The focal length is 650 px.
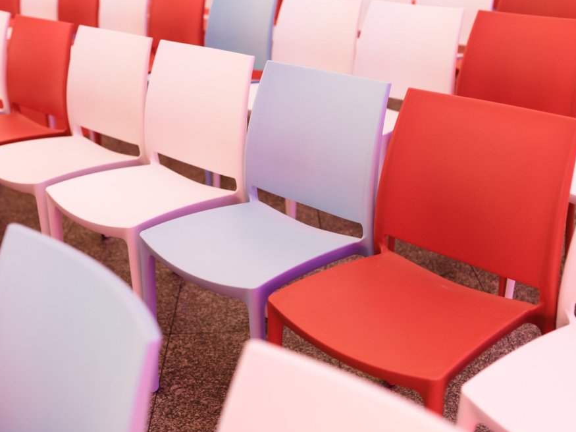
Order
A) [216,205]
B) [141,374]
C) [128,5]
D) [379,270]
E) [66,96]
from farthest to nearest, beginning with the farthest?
1. [128,5]
2. [66,96]
3. [216,205]
4. [379,270]
5. [141,374]

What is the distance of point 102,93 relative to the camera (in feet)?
7.95

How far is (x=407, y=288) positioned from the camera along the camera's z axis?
1575mm

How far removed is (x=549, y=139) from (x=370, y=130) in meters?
0.45

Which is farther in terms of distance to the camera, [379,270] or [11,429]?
[379,270]

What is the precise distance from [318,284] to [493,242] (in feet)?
1.38

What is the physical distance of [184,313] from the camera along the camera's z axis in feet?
7.58

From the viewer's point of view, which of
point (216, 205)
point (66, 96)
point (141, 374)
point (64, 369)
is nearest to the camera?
point (141, 374)

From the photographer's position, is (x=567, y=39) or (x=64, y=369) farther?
(x=567, y=39)

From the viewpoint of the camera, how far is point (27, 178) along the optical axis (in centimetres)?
220

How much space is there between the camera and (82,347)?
2.68 feet

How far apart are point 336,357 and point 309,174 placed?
25.6 inches

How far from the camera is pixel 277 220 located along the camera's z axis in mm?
1943

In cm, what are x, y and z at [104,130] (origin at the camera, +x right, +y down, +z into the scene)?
(-69, -32, 246)

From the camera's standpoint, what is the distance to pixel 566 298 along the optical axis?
1.39m

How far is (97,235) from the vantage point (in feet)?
9.40

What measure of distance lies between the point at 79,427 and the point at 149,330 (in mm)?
248

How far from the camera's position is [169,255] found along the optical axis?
5.61 feet

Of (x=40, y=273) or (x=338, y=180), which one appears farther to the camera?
(x=338, y=180)

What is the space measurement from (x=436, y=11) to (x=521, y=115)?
3.89 feet

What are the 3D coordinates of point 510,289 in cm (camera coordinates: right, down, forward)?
(69, 23, 204)

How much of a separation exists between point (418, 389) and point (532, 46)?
154cm

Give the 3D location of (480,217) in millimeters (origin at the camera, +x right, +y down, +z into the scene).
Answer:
(453, 4, 1558)
